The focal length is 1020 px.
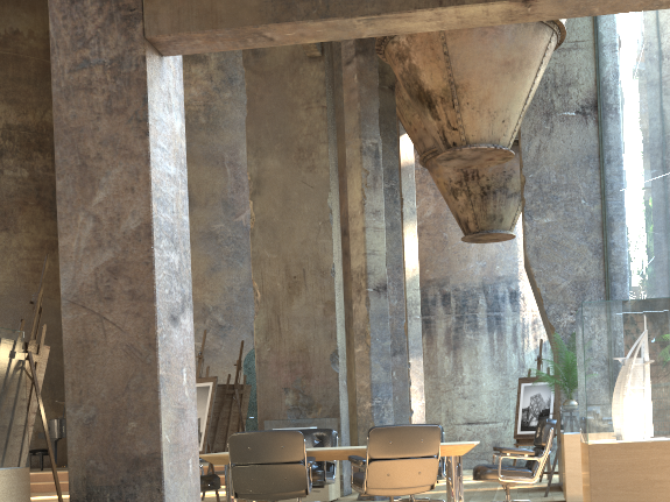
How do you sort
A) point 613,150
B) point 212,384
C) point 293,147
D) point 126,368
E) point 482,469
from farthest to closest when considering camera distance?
point 613,150 → point 293,147 → point 212,384 → point 482,469 → point 126,368

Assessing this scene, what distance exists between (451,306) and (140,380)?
13.6 m

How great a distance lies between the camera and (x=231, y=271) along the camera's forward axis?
20.7 metres

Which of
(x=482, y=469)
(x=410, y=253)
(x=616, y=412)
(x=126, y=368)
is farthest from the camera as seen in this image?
(x=616, y=412)

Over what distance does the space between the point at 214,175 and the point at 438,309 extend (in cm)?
524

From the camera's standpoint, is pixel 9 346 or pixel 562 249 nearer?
pixel 562 249

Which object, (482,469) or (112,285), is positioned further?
(482,469)

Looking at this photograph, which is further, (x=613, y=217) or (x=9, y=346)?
(x=9, y=346)

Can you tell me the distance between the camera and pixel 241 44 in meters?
6.80

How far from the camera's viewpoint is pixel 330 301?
1329cm

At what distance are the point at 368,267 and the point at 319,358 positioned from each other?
1.56 metres

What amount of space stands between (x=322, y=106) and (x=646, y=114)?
4763cm

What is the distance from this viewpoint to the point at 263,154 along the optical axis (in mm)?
13759

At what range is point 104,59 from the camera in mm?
6669

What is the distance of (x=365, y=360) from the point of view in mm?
12222

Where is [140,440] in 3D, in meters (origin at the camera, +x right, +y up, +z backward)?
(-1.20, -1.16, -6.24)

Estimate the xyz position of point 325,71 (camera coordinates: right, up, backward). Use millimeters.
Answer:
(-107, 2270, -13791)

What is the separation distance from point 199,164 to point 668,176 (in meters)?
12.5

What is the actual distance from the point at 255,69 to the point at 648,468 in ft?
31.0

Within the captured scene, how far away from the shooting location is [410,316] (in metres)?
16.9

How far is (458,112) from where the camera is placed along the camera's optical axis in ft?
34.9

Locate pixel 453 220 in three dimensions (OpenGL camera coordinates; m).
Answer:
(2.26, 0.56, -19.72)

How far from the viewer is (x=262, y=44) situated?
6805mm
